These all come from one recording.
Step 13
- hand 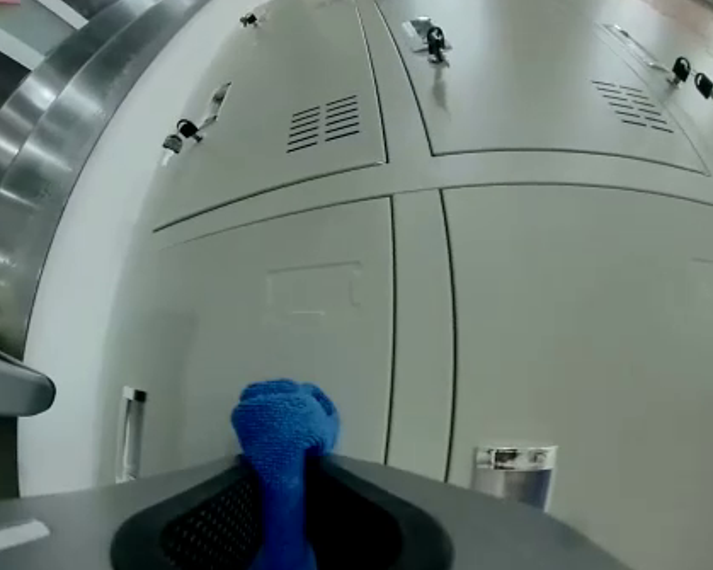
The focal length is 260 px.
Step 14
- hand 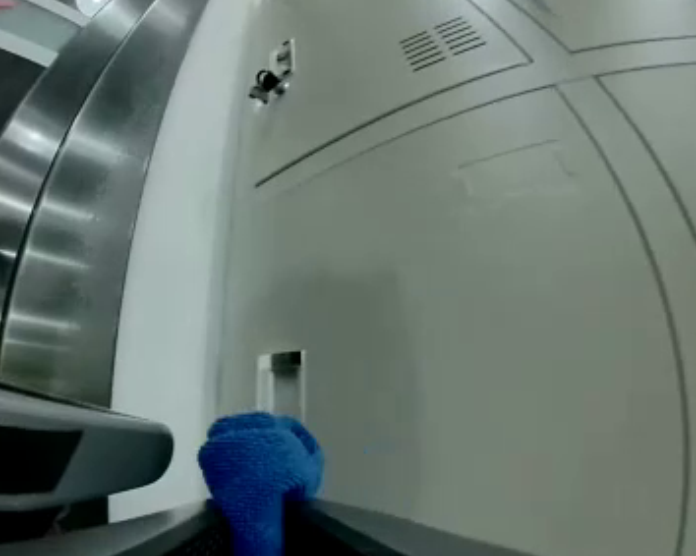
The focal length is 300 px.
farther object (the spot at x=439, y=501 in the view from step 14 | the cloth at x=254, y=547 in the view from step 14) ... The spot at x=439, y=501 in the view from step 14
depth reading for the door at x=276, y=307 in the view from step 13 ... 6.3 in
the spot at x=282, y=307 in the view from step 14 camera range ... 8.6 in
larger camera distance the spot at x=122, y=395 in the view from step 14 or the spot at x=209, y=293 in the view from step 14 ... The spot at x=209, y=293 in the view from step 14
